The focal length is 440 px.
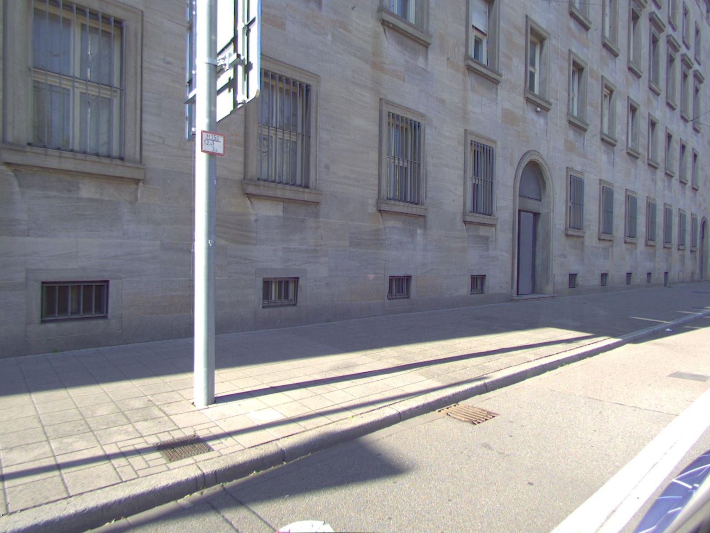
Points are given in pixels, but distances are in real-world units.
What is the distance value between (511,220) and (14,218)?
12522 millimetres

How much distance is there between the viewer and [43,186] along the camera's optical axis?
5548mm

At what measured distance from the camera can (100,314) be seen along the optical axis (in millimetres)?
6137

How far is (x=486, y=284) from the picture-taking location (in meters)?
13.0

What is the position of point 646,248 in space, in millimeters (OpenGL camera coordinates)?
(14761, 899, -23154)

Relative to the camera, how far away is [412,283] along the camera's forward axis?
35.2 ft

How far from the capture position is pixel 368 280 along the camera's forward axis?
9647 mm

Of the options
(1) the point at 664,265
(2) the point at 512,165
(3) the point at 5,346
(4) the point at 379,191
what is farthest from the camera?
(1) the point at 664,265

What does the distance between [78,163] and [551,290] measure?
14.8m

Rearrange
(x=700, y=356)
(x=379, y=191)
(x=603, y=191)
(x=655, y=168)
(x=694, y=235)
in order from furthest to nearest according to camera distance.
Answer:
(x=694, y=235) > (x=655, y=168) > (x=603, y=191) > (x=379, y=191) > (x=700, y=356)

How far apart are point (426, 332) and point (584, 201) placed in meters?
12.6

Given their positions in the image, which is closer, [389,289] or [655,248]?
[389,289]

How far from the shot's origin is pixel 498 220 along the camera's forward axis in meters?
13.1

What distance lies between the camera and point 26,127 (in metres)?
5.50

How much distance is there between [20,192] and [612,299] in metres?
16.7

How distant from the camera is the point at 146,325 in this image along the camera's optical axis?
645cm

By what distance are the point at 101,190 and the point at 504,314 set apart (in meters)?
8.96

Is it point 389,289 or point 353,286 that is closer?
point 353,286

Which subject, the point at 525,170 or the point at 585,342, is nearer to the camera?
the point at 585,342

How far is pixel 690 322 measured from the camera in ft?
39.3

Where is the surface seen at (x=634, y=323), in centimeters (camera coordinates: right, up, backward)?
(647, -126, -1060)

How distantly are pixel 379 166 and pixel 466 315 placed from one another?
3855mm

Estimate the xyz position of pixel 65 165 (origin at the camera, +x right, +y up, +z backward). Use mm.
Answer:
(-3823, 1287, -5604)
